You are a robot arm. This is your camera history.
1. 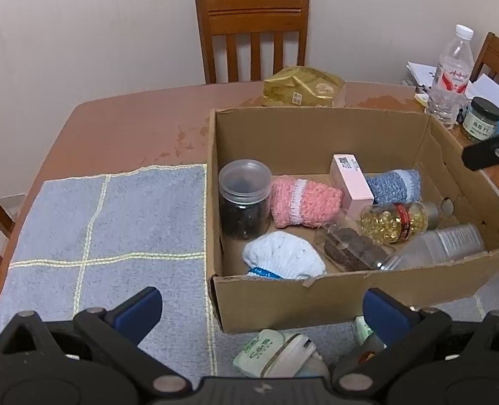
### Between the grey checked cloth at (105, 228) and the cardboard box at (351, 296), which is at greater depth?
the grey checked cloth

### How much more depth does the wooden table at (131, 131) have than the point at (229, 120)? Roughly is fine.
15 cm

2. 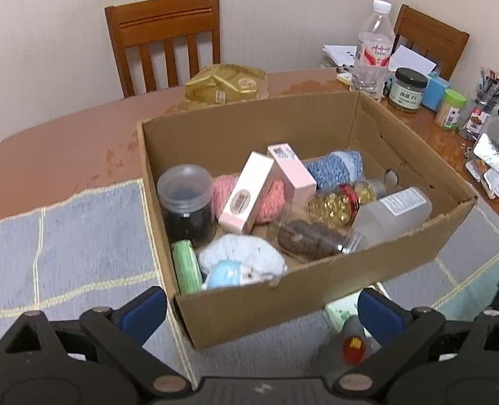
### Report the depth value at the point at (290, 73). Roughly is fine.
66 cm

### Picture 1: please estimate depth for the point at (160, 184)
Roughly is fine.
39 cm

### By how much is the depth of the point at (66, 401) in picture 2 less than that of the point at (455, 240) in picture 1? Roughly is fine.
21 cm

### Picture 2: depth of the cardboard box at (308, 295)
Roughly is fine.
23 cm

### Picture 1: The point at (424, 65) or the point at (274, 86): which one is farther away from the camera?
the point at (424, 65)

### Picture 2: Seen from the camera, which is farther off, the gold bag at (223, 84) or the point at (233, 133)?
the gold bag at (223, 84)

